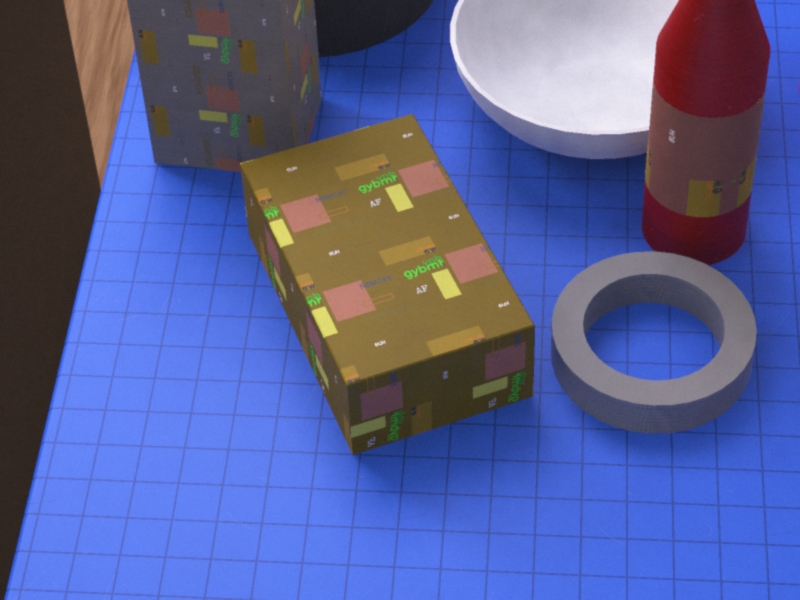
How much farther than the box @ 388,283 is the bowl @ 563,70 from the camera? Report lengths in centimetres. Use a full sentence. Relative to the box @ 388,283, the bowl @ 563,70 is further back by 18.8 cm.
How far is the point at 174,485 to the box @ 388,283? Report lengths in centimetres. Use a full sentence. The distance of the point at 174,485 from the box @ 388,283 is about 15.4 cm.
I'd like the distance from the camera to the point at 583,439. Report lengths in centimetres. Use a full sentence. From where the picture was taken, the point at 583,439 is about 109.7 cm away.
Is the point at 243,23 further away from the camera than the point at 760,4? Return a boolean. false
